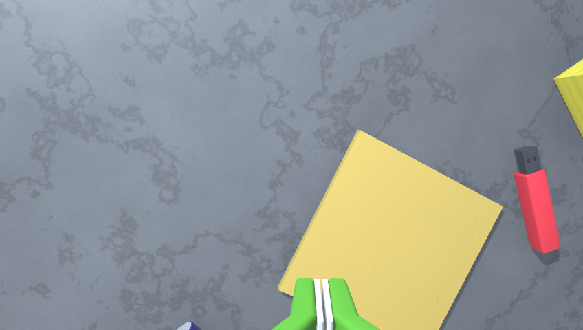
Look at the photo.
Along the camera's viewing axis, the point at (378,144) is 181 millimeters out.
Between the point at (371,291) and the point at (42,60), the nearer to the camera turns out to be the point at (42,60).
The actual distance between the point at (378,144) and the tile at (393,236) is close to 46 millimeters.
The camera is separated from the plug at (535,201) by 189 millimeters.
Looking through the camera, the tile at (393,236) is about 186 millimeters away.
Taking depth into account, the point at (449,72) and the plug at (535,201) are 76 millimeters apart.
